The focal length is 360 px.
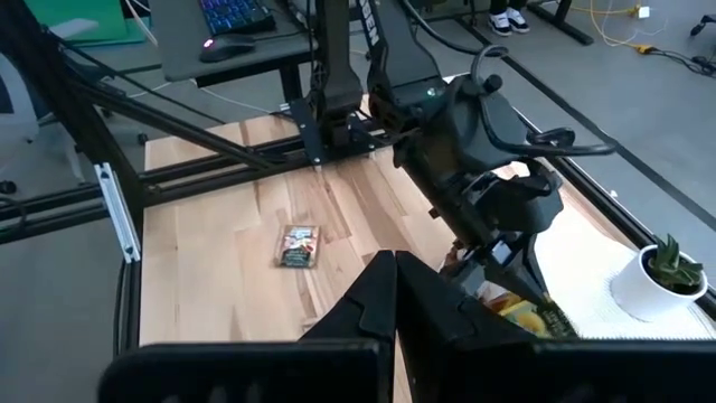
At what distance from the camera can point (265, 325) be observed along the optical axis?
0.483m

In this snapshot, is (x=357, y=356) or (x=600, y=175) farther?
(x=600, y=175)

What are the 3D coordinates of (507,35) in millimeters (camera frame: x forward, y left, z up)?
(3088, -1243, 1437)

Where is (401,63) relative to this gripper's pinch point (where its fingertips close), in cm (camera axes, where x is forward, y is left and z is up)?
(24.4, -2.7, 15.5)

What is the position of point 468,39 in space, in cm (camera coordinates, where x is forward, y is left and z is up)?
(300.5, -88.0, 135.8)

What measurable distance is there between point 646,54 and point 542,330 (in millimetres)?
3509

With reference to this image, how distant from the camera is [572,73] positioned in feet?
8.802

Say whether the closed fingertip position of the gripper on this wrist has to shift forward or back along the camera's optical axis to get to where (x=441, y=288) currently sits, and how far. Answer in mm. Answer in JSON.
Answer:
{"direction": "back", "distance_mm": 31}

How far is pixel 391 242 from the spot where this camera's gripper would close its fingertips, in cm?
46.3

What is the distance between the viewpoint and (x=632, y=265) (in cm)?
46.9

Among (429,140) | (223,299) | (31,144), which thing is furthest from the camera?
(31,144)

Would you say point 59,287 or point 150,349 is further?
point 59,287

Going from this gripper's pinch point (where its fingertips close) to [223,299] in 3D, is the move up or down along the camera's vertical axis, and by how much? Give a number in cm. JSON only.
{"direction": "down", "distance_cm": 11.9}

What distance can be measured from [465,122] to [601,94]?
280.7 cm

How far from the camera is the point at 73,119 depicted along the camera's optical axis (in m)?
0.472

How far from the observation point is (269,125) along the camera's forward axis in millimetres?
766

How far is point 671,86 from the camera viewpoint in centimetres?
254.9

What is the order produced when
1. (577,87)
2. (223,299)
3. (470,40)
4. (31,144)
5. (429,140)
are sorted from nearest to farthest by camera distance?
1. (429,140)
2. (223,299)
3. (31,144)
4. (577,87)
5. (470,40)

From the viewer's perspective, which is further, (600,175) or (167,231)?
(600,175)

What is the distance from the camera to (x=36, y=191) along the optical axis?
184.1 centimetres

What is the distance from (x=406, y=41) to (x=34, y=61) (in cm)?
42.3

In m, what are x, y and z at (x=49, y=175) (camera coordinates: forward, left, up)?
(1.925, 1.689, 0.146)

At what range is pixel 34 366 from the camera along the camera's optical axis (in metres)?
1.272

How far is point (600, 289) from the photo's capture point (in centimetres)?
50.7

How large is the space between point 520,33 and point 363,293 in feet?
11.989

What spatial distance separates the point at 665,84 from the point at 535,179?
3152 millimetres

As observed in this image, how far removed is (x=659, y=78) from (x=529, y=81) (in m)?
0.965
